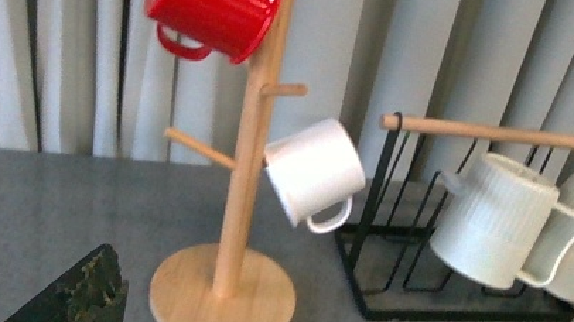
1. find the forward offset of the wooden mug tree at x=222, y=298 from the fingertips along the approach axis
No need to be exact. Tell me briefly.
Around 0.27 metres to go.
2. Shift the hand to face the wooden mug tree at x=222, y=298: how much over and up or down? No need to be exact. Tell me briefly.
Approximately 0.07 metres to the left and 0.30 metres down.
